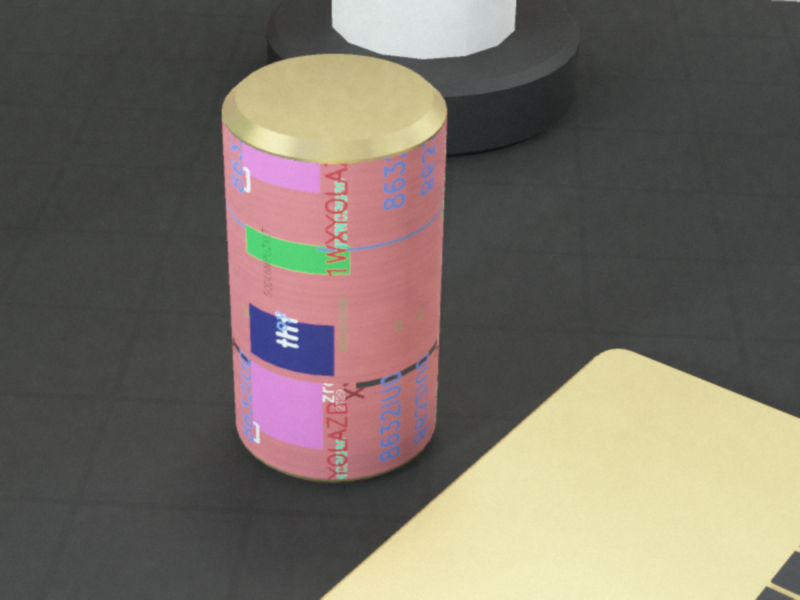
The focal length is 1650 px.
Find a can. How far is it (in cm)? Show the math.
Position in the image: (335, 263)
Endpoints: (334, 54), (334, 482)
Apparent size = 482 - 54 = 428 px
Real size ≈ 13.3 cm
Depth = focal length · real size / apparent size = 1650 · 13.3 / 428 = 51.3 cm
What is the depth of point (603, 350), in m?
0.589
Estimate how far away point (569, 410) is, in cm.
53.8
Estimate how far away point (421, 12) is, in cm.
70.0
